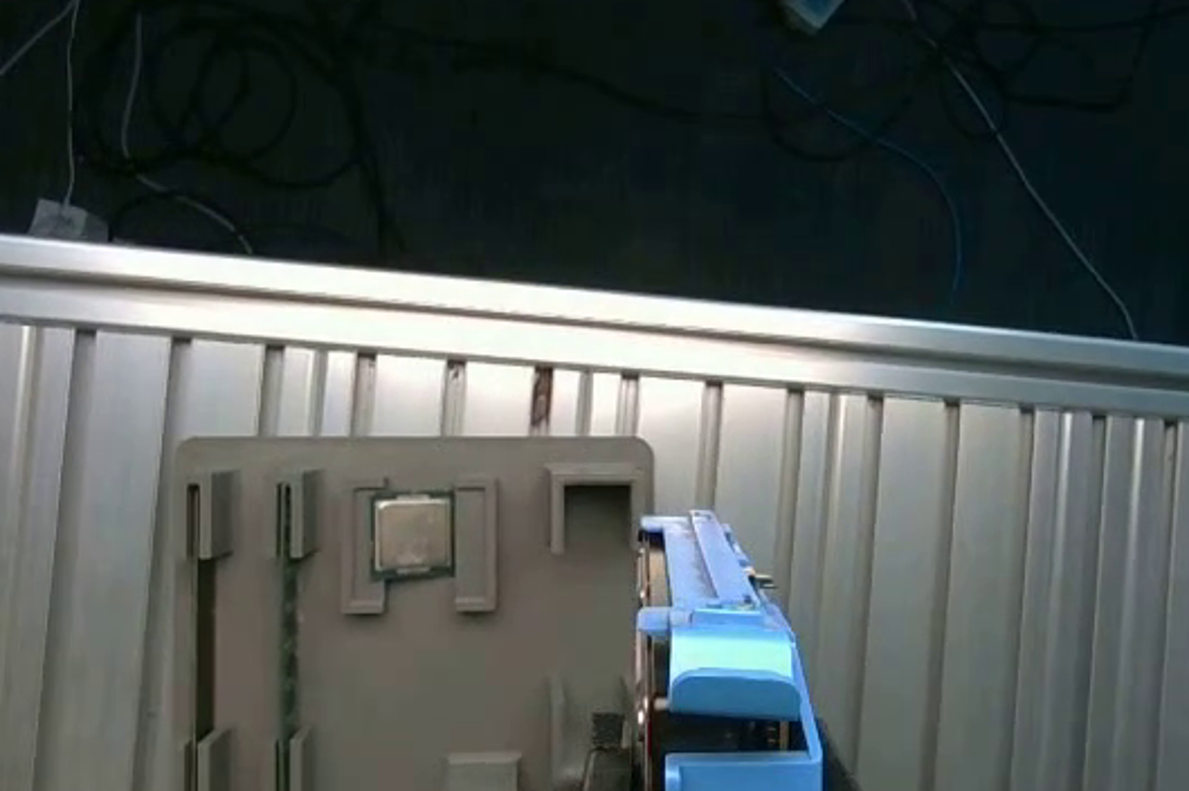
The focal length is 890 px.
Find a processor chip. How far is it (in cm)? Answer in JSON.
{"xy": [412, 531], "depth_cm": 38.6}
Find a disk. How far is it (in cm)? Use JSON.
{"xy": [736, 756], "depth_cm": 11.8}
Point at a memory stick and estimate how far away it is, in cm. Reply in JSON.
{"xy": [288, 634], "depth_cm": 38.3}
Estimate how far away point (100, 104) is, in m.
1.18
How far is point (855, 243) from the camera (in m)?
1.32
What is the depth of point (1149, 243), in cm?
138.6
